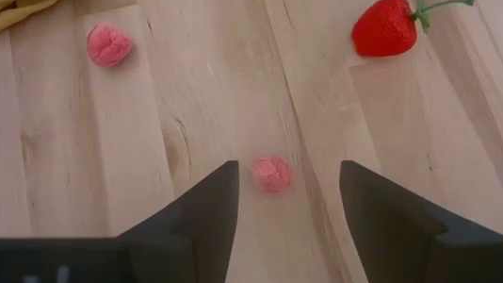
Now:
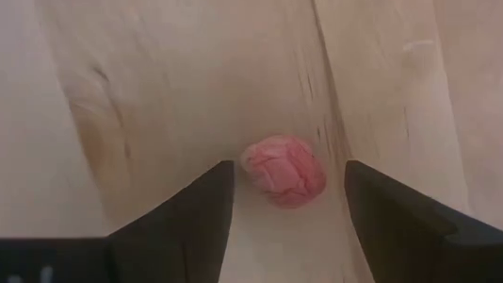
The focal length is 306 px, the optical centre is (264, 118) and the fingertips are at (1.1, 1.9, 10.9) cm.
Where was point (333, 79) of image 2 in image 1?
[300, 124]
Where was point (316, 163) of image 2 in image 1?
[289, 168]
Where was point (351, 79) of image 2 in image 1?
[310, 125]
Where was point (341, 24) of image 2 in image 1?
[303, 97]
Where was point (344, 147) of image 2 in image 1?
[307, 162]
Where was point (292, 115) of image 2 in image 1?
[277, 144]
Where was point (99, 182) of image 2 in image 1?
[173, 179]
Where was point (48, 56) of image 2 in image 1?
[156, 113]
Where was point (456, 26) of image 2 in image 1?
[370, 97]
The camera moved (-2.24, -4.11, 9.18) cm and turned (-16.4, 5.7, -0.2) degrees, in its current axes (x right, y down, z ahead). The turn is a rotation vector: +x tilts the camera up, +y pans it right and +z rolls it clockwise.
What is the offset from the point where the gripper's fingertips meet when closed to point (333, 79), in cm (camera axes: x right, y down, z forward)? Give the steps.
Same point in image 1: (300, 124)
Lens distortion: small
Without the rotation = (300, 124) rotated by (16.4, -5.7, 0.2) degrees = (270, 35)
Parallax in x = 270 - 333 = -63 px
Pixels from centre = 270 - 264 = 6 px
Depth = (focal length * move right - pixels from centre * move ahead) / parallax = (306 * (-2.24) - 6 * 9.18) / (-63) = (-685.44 - 55.08) / (-63) = -740.52 / (-63) = 11.8 cm
Right of the camera = (x - centre x) * depth / focal length = (333 - 264) * 11.8 / 306 = 2.7 cm
Down from the camera = (y - centre y) * depth / focal length = (79 - 118) * 11.8 / 306 = -1.5 cm
Offset = (right, down, depth) - fingertips = (2.7, -1.5, 11.8) - (1.1, 1.9, 10.9) = (1.6, -3.4, 0.9) cm
Between the fingers? no
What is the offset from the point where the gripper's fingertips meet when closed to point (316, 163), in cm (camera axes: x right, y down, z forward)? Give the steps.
Same point in image 1: (289, 168)
Lens distortion: small
Without the rotation = (289, 168) rotated by (16.4, -5.7, 0.2) degrees = (258, 80)
Parallax in y = 80 - 163 = -83 px
Pixels from centre = 80 - 118 = -38 px
Depth = (focal length * move down - pixels from centre * move ahead) / parallax = (306 * (-4.11) - (-38) * 9.18) / (-83) = (-1257.66 - (-348.84)) / (-83) = -908.82 / (-83) = 10.9 cm
Right of the camera = (x - centre x) * depth / focal length = (316 - 264) * 10.9 / 306 = 1.9 cm
Down from the camera = (y - centre y) * depth / focal length = (163 - 118) * 10.9 / 306 = 1.6 cm
Offset = (right, down, depth) - fingertips = (1.9, 1.6, 10.9) - (1.1, 1.9, 10.9) = (0.8, -0.3, 0.0) cm
Between the fingers? yes
